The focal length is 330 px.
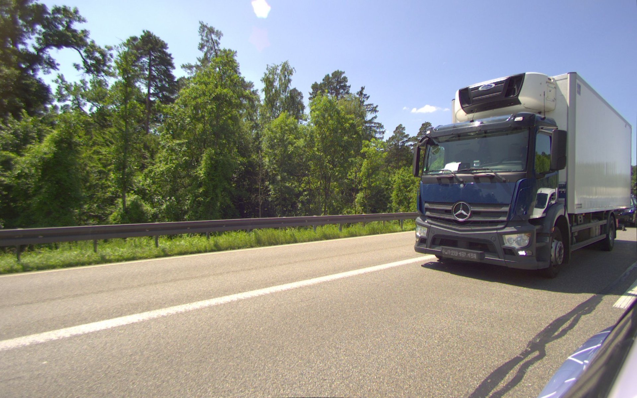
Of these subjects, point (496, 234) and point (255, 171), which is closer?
point (496, 234)

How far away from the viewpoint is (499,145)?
724 centimetres

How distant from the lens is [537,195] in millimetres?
5722

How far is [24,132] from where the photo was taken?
56.7 feet

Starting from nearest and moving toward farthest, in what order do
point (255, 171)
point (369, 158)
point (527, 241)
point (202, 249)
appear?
point (527, 241)
point (202, 249)
point (255, 171)
point (369, 158)

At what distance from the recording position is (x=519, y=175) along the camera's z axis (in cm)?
614

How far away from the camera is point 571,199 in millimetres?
6596

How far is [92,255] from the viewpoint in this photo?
7.38 metres

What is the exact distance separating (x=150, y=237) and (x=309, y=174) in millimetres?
18726

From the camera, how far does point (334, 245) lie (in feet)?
32.4

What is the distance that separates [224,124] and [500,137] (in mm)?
15530

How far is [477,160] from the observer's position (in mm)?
6211

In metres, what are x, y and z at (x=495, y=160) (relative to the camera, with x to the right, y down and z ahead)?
(4.03, -0.75, 7.32)

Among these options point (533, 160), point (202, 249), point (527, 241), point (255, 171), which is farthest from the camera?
point (255, 171)

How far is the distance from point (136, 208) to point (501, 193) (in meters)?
17.1

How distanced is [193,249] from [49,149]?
39.6 feet

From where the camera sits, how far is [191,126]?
2315 centimetres

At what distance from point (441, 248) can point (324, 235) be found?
540 cm

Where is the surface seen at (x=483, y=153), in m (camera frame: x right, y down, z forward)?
(3.78, -0.89, 7.34)

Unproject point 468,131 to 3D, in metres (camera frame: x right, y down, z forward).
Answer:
(3.00, -1.20, 6.41)

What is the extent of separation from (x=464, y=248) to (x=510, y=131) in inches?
111

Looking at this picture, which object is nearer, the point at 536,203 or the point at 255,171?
the point at 536,203

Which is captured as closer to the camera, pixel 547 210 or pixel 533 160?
pixel 547 210
